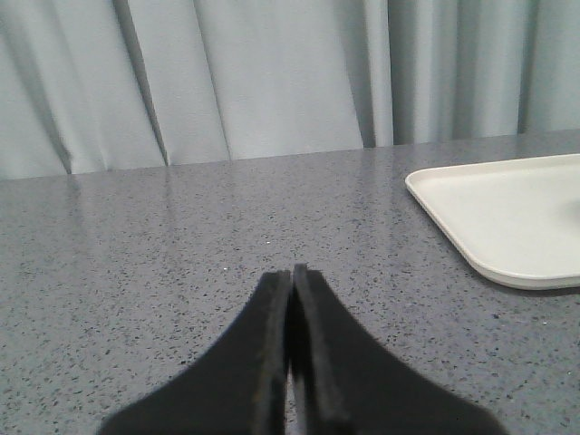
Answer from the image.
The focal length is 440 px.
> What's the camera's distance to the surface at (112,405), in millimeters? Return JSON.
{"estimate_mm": 218}
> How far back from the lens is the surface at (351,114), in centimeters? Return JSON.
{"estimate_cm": 61.1}
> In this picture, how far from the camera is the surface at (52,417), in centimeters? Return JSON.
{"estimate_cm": 21.4}
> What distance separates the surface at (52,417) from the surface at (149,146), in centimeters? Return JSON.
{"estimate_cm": 44.7}
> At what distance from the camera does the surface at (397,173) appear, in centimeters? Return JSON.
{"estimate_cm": 50.7}
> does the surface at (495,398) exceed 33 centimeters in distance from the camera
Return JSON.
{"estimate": false}
